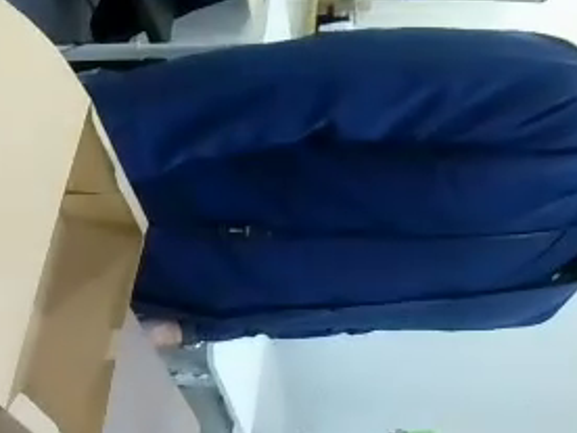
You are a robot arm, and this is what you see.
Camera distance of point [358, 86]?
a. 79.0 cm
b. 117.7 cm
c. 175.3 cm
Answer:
a.
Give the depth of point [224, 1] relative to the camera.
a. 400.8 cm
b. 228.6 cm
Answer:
b.
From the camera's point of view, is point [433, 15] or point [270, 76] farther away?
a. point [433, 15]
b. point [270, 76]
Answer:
a.
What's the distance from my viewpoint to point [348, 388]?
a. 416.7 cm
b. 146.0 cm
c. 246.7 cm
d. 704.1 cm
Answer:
a.
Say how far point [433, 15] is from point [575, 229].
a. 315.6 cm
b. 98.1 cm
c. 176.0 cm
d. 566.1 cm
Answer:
a.
